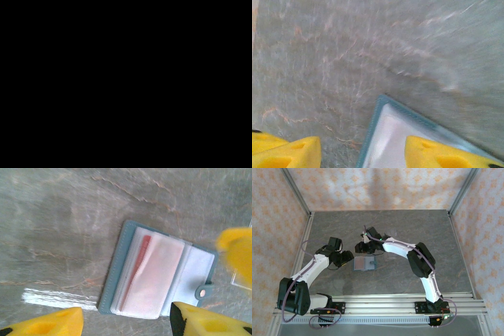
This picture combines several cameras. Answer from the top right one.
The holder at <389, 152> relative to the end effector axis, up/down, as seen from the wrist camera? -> Down: 6.6 cm.
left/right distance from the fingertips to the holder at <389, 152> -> Right: 2.4 cm.
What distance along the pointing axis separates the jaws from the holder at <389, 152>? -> 5.3 cm.
